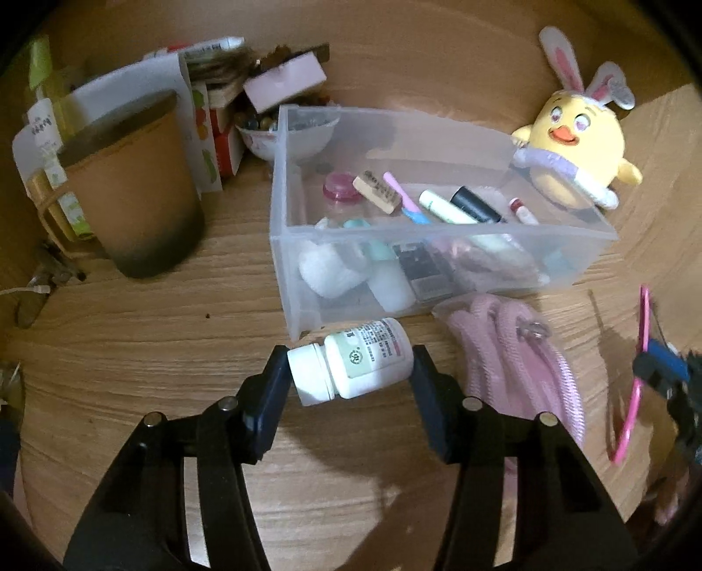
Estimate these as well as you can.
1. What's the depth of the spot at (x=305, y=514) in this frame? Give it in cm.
Roughly 9 cm.
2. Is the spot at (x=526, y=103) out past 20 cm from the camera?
Yes.
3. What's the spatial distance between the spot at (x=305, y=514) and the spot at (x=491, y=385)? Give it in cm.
Roughly 10 cm.
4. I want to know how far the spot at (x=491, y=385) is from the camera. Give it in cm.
Roughly 10 cm.
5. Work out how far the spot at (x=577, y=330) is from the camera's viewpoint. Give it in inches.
Roughly 7 in.
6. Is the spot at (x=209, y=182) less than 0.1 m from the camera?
No.
